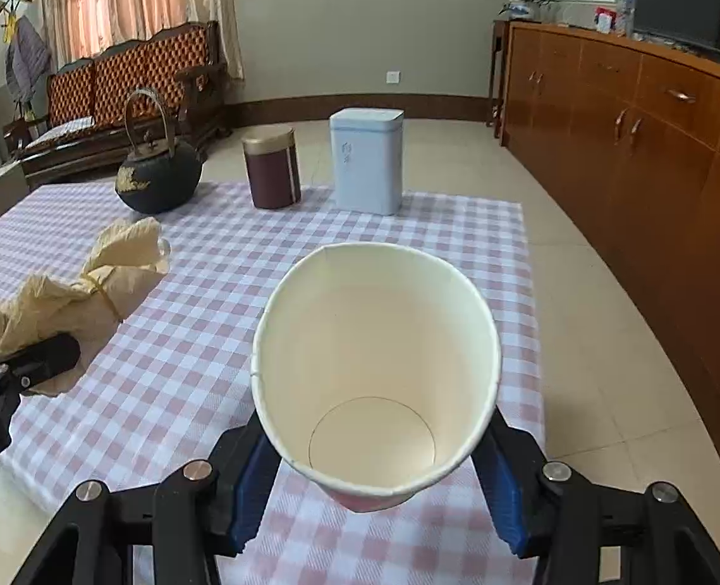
Prompt: Need the farther of the point at (282, 385) and the cup near (377, 364) from the camera.
Response: the cup near (377, 364)

Prompt: What is the direct line distance between the point at (375, 579) and the cup near (377, 364)?
Response: 0.138 m

Prompt: Along the viewing direction, how far away is the point at (478, 241)?
Response: 0.423 m

Prompt: is the camera less than 3.5 m away from the point at (373, 97)
Response: yes

